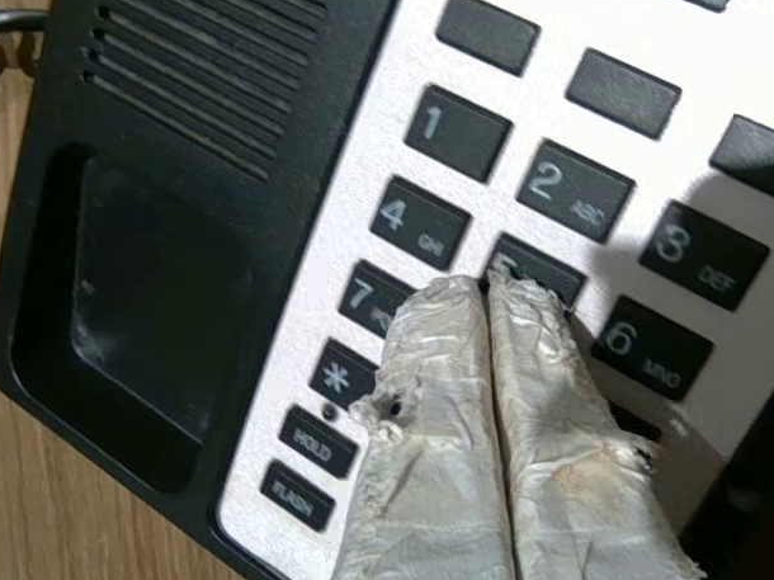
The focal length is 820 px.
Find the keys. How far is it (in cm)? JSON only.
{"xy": [576, 189], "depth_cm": 11.1}
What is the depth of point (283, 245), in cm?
13.4
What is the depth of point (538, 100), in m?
0.11
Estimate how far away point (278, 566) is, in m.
0.15
